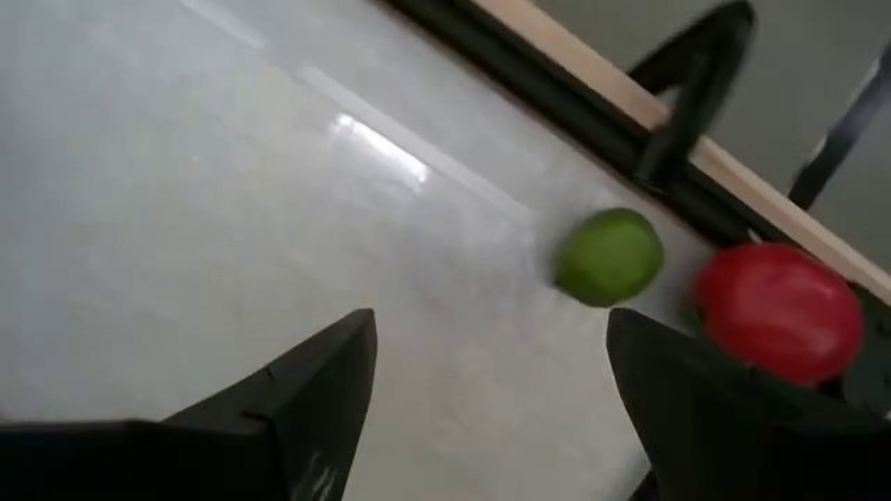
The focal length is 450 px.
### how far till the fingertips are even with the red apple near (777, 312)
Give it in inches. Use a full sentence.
The red apple near (777, 312) lies ahead of the gripper tips, along the gripper axis, by 2.8 in.

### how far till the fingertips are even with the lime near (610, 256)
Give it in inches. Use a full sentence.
The lime near (610, 256) lies ahead of the gripper tips, along the gripper axis, by 4.1 in.

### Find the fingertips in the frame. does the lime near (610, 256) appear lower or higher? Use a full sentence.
In the frame, the lime near (610, 256) appears higher than the fingertips.

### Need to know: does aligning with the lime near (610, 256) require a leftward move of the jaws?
no

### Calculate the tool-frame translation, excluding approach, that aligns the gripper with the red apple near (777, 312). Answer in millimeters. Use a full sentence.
To center the red apple near (777, 312) on the tool axis, the gripper moves 126 mm right and 34 mm down.

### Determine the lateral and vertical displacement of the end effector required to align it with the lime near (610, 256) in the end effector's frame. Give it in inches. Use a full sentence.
To line the gripper up with the lime near (610, 256) in its own frame, it should move 2.5 in right and 0.8 in down.

